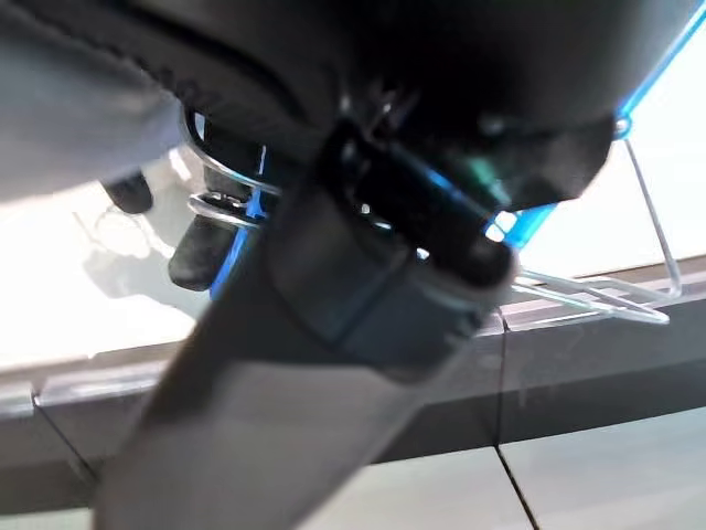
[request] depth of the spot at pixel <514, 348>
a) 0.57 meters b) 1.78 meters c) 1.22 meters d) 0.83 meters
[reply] a
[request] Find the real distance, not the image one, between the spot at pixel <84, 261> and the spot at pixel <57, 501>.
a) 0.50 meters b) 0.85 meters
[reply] a
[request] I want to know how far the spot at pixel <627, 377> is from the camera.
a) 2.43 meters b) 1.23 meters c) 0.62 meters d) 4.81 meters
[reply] c
